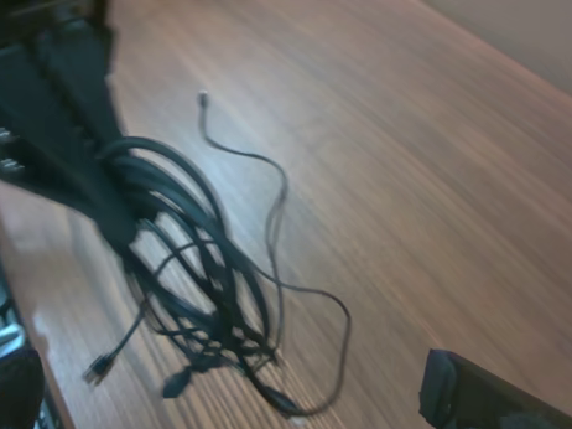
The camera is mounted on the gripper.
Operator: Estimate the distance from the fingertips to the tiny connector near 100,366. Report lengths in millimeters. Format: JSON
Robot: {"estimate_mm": 380}
